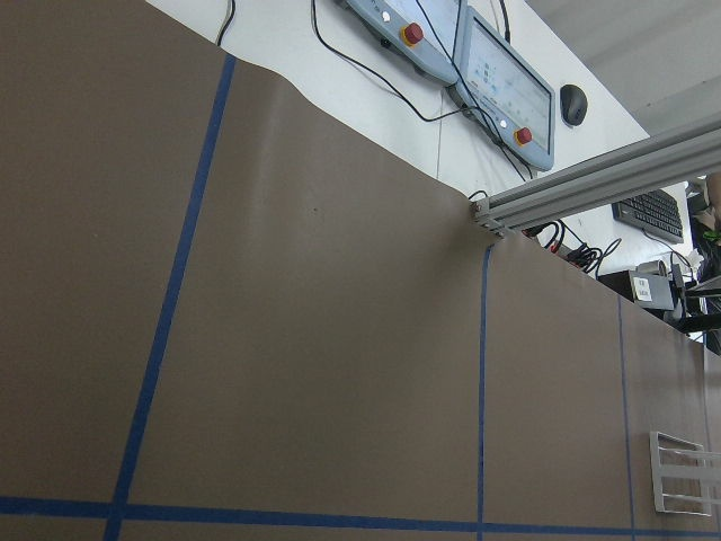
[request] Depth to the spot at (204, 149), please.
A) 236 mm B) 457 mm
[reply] B
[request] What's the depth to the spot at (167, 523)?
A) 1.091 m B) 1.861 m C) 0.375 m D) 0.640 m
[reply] C
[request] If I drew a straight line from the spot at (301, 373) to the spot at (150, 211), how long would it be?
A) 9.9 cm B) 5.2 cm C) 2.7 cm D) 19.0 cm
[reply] D
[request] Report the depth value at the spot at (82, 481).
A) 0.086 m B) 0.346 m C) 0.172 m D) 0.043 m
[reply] B
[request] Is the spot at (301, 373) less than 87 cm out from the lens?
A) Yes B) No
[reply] A
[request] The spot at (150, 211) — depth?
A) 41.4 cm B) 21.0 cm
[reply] A
